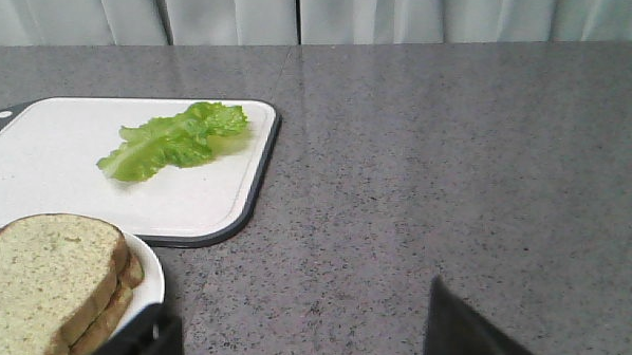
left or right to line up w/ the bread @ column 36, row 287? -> Left.
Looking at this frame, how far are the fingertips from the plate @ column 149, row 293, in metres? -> 0.276 m.
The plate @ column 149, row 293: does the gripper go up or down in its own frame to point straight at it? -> Down.
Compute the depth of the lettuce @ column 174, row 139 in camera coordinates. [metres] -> 0.515 m.
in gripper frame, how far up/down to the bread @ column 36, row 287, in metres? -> Down 0.105 m.
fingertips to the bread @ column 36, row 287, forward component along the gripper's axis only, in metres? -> 0.196 m.
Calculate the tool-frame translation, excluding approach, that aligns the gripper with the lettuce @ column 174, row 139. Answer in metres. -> Left 0.120 m / down 0.060 m.
